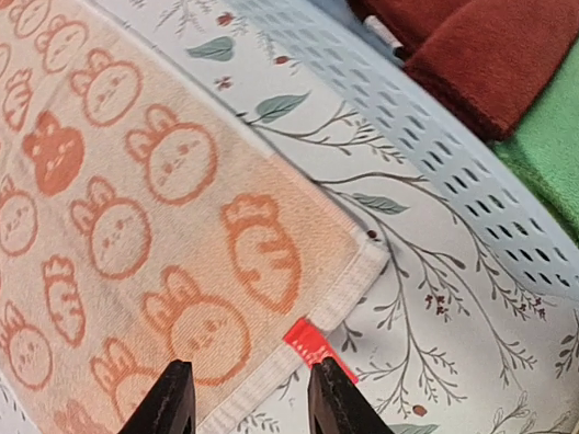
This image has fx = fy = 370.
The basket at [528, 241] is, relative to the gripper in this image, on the right.
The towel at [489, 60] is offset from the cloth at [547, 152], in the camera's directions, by 17 mm to the left, 39 mm up and 13 mm forward.
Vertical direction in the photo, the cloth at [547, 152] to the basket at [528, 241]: down.
